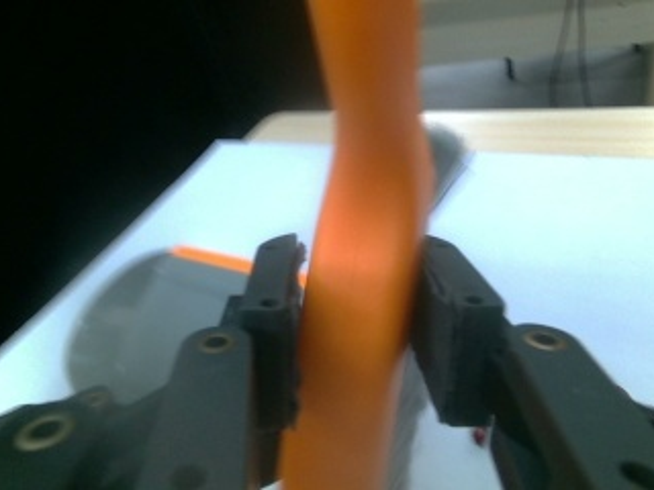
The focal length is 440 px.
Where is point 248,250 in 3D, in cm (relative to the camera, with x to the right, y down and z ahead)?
(-6.8, 0.4, 38.0)

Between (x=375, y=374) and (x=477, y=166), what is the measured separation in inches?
12.36

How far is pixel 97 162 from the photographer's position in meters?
0.863

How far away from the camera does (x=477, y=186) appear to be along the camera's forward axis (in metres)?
0.347

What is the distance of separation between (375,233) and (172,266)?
13.08 inches

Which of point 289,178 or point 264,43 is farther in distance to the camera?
point 264,43

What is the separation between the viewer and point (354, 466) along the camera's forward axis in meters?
0.090

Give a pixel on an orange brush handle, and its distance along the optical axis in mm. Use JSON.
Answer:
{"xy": [364, 256], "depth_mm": 84}

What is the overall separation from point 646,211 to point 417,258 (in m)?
0.265

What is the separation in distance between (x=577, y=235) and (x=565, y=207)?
0.028m

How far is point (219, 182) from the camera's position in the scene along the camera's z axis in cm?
48.1

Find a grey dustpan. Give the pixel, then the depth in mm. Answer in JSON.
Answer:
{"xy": [139, 317], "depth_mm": 353}

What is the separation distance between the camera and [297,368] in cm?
8.0

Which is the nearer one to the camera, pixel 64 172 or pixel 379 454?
pixel 379 454

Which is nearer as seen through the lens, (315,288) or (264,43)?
(315,288)

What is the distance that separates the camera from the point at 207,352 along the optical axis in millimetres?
63

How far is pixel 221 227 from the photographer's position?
1.368 ft

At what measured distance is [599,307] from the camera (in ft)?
0.804

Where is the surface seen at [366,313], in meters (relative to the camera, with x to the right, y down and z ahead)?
(0.007, 0.013, 0.084)
